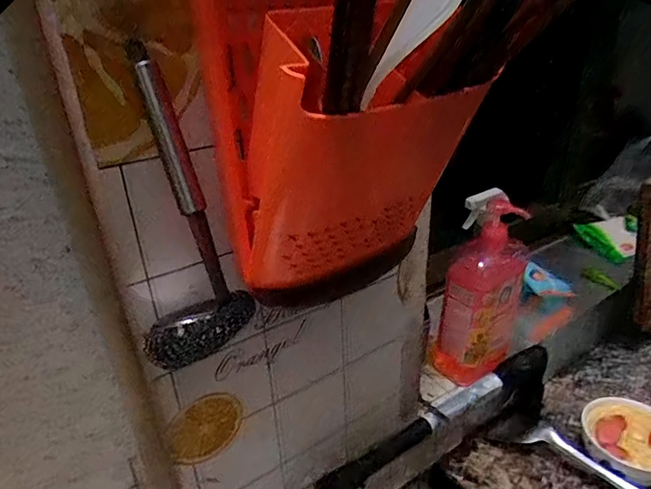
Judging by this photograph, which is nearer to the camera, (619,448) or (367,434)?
(367,434)

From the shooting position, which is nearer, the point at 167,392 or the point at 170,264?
the point at 170,264

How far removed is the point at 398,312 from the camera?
0.56 m

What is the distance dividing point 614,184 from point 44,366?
3.926 ft

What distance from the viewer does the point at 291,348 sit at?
0.48 m

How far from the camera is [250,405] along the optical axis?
1.562 feet

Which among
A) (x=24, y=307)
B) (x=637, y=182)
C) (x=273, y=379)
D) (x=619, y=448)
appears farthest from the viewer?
(x=637, y=182)

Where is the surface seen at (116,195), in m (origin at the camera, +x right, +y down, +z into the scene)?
(-0.146, -0.034, 0.335)

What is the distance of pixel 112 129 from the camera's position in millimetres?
316

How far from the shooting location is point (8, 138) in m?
0.29

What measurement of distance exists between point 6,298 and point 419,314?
1.407 feet

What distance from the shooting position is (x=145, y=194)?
34.1 centimetres

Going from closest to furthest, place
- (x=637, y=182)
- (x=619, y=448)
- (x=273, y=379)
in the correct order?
1. (x=273, y=379)
2. (x=619, y=448)
3. (x=637, y=182)

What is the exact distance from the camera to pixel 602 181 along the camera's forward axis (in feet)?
3.66

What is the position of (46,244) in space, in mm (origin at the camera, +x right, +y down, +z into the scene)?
(-185, 0, 317)

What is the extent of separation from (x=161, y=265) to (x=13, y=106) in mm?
143

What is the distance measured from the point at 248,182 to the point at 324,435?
0.36m

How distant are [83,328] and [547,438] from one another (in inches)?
26.65

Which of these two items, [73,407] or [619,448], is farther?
[619,448]

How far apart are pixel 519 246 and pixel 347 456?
1.219 ft

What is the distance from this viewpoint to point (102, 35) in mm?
290

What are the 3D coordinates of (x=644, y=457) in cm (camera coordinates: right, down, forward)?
(45.0, 30.1, 67.5)

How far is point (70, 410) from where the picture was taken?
0.37 m
